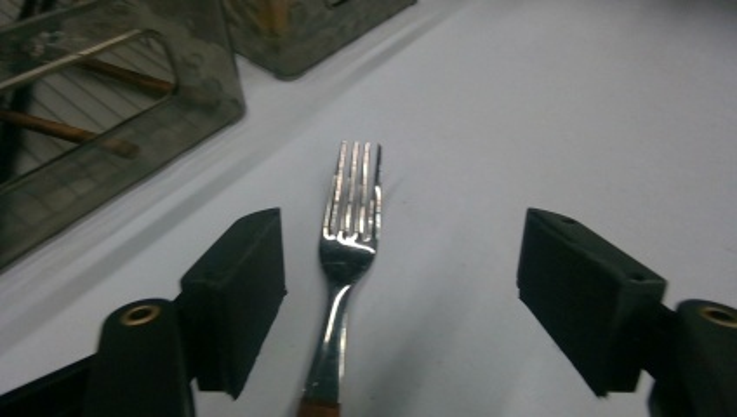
What depth would a depth sensor at the camera report for the surface at (x=666, y=242), in centimeters?
Answer:
approximately 17.2cm
How far back from the lens is the metal fork at (x=346, y=235), in centimeters?
Answer:
approximately 16.4cm
hey which is further back, the surface at (x=331, y=178) or the surface at (x=66, y=332)
Answer:
the surface at (x=331, y=178)
Which would the camera see as farther away: the surface at (x=478, y=226) or the surface at (x=364, y=103)?
Answer:
the surface at (x=364, y=103)
For this image, determine the depth of the surface at (x=400, y=231). Measure in centimeters.
Answer:
approximately 16.8cm
Depth reading at the surface at (x=63, y=200), in centimeters?
Answer:
approximately 14.8cm
